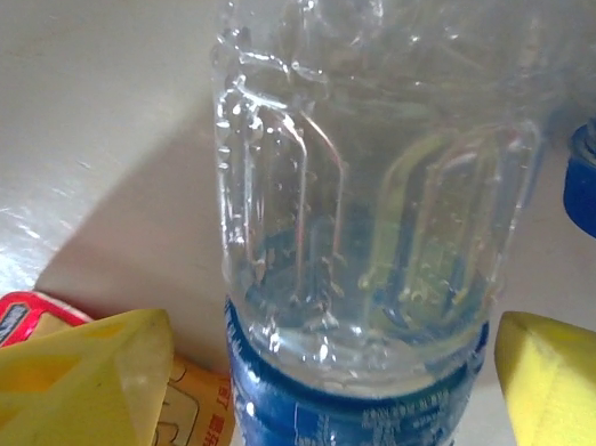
1. Check: the red-and-yellow bottle near (11, 326) lies to the left of the end effector?
Yes
2. Along the approach vector, what's the offset from the TCP to the red-and-yellow bottle near (11, 326) in centimeters?
~3.6 centimeters
